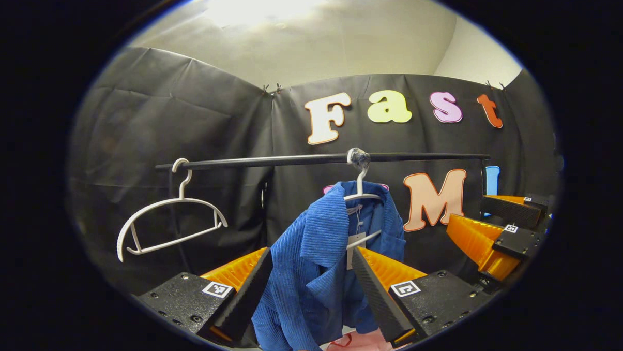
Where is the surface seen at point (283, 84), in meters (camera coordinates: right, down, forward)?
(-0.203, -0.731, 0.997)

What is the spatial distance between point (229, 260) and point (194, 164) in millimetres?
618

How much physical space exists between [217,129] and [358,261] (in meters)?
0.777

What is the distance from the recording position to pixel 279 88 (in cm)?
97.0

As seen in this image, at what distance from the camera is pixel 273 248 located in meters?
0.168

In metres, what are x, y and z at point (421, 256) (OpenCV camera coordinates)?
(0.537, 0.451, 0.586)

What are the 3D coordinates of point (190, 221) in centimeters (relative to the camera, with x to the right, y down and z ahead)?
(-47.9, 20.9, 49.8)

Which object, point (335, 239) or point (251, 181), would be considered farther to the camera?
point (251, 181)

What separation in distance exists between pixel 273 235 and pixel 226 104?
2.748 feet

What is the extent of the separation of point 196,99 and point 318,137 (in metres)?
0.647

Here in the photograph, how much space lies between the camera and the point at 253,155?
824 millimetres

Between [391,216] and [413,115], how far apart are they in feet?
2.254

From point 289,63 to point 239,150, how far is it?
3.700ft

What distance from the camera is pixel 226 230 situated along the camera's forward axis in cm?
64.4

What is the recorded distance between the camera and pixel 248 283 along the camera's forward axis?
0.076m

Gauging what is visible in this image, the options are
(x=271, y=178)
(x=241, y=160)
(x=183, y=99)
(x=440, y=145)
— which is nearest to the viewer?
(x=241, y=160)

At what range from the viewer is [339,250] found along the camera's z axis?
0.178 meters

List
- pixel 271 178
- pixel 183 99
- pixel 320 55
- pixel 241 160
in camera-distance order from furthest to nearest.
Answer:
pixel 320 55 > pixel 271 178 > pixel 183 99 > pixel 241 160

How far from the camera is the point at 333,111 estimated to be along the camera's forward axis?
0.802m

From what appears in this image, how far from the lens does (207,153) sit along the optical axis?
60.2cm

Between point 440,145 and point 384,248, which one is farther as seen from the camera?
point 440,145

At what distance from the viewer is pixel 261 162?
267 mm
